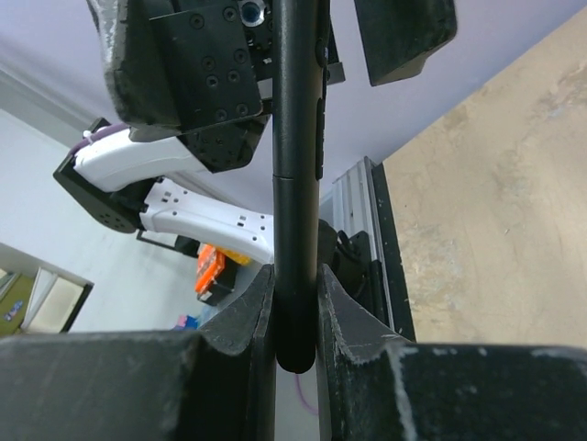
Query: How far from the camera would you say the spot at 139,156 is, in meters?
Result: 0.372 m
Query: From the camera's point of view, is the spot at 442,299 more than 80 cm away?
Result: No
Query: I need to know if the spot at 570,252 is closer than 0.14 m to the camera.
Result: No
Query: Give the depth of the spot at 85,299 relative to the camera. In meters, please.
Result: 1.937 m
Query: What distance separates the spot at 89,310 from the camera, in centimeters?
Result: 191.9 cm
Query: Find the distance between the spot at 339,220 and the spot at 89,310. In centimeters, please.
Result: 178.1 cm
